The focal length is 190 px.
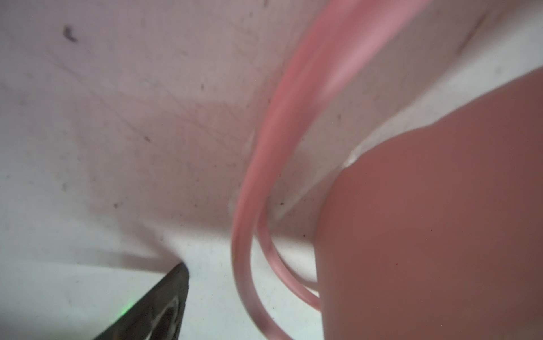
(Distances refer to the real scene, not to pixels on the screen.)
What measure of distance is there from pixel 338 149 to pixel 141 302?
0.082 metres

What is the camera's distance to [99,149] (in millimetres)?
62

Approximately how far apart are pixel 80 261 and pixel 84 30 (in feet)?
0.305

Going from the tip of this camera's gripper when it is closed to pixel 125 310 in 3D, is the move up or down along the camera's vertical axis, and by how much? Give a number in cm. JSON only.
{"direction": "down", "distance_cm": 2.7}

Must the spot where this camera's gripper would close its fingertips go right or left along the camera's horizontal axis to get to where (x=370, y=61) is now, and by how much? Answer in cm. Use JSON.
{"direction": "right", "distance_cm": 2.9}

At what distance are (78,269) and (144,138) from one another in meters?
0.080

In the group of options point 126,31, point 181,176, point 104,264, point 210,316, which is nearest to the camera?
point 126,31

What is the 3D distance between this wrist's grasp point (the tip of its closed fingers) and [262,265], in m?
0.008

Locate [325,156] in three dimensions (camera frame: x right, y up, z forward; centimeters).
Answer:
(1.9, 0.4, 7.0)

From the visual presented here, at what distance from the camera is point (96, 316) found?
111mm

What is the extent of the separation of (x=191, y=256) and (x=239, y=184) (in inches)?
1.84

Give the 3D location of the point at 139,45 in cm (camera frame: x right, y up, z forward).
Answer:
(-3.4, 2.9, 4.9)

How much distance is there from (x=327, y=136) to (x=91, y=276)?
127 mm

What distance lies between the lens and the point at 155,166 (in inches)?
2.60

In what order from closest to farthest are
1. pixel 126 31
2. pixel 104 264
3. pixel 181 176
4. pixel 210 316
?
pixel 126 31, pixel 181 176, pixel 104 264, pixel 210 316

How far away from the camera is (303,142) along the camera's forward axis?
0.066m

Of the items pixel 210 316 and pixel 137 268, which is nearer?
pixel 137 268

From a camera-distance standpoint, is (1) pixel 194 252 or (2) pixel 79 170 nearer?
(2) pixel 79 170

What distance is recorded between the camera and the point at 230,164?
0.223 feet

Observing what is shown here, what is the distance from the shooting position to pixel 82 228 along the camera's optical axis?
7.7 centimetres

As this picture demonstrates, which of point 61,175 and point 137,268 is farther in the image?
point 137,268

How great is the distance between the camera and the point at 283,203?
7.9cm

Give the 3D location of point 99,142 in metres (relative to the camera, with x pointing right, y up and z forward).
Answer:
(-0.055, 0.007, 0.060)

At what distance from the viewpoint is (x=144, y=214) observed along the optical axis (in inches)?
3.01

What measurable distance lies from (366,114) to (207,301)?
125mm

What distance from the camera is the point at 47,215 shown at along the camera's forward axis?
73mm

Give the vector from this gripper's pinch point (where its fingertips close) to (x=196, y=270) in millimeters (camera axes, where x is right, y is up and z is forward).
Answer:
(-38, 2, 3)
